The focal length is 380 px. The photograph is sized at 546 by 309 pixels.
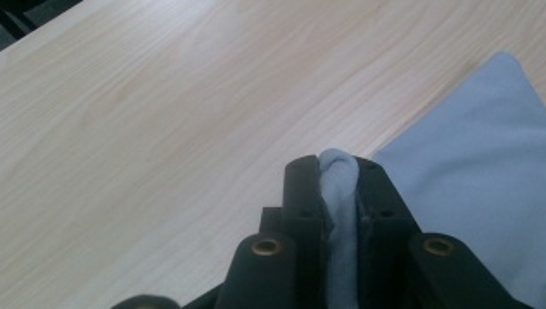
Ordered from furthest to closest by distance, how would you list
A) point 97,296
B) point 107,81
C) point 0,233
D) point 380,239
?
1. point 107,81
2. point 0,233
3. point 97,296
4. point 380,239

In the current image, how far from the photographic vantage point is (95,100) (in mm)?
316

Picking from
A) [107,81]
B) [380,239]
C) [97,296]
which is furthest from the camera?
[107,81]

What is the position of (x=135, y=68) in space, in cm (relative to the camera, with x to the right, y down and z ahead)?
(-11.6, -7.3, 32.6)

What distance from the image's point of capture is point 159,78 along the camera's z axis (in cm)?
32.0

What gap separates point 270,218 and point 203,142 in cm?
21.4

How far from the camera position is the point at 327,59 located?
31.7 centimetres

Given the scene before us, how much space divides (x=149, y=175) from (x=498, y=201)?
0.844 ft

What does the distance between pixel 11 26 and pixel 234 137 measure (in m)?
0.73

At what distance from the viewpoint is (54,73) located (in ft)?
1.08

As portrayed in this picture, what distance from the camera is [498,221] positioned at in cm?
25.4

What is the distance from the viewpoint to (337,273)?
0.285ft

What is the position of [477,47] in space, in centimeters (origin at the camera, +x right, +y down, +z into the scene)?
(17.6, -9.2, 31.4)

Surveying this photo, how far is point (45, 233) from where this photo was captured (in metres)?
0.28

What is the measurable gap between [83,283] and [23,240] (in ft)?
0.19

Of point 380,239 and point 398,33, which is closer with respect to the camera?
point 380,239

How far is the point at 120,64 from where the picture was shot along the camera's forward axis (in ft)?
1.08

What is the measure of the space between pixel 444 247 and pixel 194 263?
0.22 m

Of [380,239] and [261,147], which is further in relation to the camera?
[261,147]

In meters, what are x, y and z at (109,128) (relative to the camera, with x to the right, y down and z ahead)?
(-0.129, -0.020, 0.305)

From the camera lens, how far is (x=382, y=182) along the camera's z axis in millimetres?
93

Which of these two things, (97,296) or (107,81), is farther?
(107,81)

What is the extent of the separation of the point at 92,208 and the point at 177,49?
14.8cm
